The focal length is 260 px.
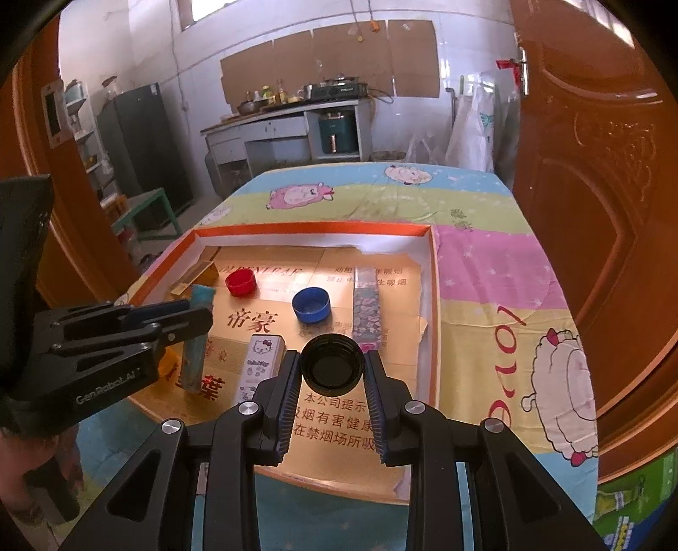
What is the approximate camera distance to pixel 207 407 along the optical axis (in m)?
0.17

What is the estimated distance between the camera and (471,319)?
0.19m

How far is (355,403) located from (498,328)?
0.13 metres

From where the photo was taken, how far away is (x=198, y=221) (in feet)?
6.79

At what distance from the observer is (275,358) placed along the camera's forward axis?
0.17 meters

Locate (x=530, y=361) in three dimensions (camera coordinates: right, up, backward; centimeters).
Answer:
(15.1, -5.5, -15.4)

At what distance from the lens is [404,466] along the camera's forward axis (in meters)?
0.12

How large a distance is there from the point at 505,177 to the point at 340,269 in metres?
1.43

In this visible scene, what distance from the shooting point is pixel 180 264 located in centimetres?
29.6

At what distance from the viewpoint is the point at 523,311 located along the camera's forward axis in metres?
0.19

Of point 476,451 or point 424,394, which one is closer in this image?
point 476,451

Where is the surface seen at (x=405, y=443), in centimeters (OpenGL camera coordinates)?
(2.2, -4.7, -6.8)

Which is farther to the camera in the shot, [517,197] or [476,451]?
[517,197]

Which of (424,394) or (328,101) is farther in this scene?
(328,101)

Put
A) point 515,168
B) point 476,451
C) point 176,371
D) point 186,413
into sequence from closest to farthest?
1. point 476,451
2. point 186,413
3. point 176,371
4. point 515,168

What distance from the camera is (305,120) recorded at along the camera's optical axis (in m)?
1.38

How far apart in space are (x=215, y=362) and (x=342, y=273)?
0.14m

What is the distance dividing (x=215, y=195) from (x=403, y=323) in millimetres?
2843

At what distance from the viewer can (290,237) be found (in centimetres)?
28.7

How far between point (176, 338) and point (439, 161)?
1411 millimetres

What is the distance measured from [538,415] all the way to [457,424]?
0.12 m

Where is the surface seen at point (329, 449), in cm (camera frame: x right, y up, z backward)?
(-0.3, -9.7, -13.8)

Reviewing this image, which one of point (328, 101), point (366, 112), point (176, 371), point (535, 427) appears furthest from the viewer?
point (366, 112)
